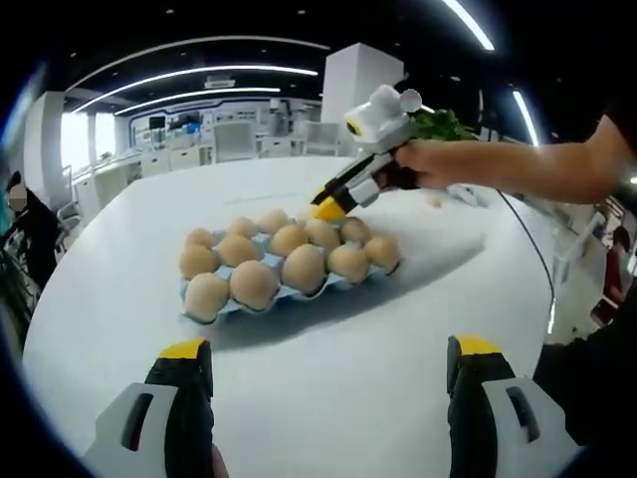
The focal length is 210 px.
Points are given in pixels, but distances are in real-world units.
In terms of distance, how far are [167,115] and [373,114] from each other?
20.853 feet

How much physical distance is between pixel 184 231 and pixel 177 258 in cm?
8.6

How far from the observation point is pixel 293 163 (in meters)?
0.88

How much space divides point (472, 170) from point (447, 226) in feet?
0.57

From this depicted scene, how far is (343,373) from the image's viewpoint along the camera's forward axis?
144 mm

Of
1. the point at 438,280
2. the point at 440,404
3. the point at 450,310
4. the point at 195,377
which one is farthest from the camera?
the point at 438,280

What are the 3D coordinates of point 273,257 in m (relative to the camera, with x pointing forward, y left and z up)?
(0.206, 0.052, -0.014)

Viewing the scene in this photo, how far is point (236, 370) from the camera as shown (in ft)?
0.44

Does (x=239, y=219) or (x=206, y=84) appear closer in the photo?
(x=239, y=219)

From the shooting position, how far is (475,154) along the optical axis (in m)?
0.20

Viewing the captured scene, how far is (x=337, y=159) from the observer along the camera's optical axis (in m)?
1.05

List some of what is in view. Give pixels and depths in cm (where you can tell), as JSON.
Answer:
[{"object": "round white table", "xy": [348, 398], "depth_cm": 12.5}, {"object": "blue egg tray", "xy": [231, 312]}, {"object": "green plant", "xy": [443, 124], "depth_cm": 61.9}]

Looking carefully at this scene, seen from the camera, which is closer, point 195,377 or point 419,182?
point 195,377

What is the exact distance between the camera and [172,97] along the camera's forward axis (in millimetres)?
3496

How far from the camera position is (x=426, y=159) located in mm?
226

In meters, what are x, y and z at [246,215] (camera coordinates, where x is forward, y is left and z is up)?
(0.383, 0.151, 0.053)

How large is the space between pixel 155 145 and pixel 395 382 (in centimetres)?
600.9

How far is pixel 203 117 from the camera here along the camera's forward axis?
409.5 centimetres
